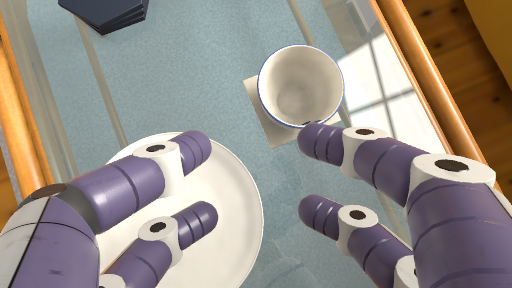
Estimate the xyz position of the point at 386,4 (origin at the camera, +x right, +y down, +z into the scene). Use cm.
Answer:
(17.2, -18.4, 34.6)

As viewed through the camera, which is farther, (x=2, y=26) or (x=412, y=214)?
(x=2, y=26)

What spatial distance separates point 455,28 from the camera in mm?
803

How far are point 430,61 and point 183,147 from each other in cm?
33.6

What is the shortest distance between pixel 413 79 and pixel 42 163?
18.70 inches

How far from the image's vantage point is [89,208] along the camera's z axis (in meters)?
0.109

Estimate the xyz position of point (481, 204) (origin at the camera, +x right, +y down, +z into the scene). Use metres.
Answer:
(0.069, 0.019, 0.081)

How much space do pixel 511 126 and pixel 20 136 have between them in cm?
112.5

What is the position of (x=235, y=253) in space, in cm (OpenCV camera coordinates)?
(-2.3, 12.2, 29.2)

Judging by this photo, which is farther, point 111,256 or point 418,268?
point 111,256

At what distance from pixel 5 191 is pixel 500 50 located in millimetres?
1377

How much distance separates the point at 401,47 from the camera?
346 millimetres

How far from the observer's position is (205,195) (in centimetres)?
30.4

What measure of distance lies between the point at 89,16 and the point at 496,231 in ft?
1.304

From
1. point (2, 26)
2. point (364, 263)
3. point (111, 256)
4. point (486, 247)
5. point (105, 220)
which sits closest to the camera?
point (486, 247)

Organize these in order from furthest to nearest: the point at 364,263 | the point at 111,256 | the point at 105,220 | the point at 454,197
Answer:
the point at 111,256, the point at 364,263, the point at 105,220, the point at 454,197

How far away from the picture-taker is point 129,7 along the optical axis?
314 mm

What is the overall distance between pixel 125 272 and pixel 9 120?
304 mm

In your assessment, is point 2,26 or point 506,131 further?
point 506,131

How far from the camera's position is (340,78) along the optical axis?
0.264 m

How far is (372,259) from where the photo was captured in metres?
0.149

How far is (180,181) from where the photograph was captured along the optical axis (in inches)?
6.07

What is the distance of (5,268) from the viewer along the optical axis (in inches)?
2.59
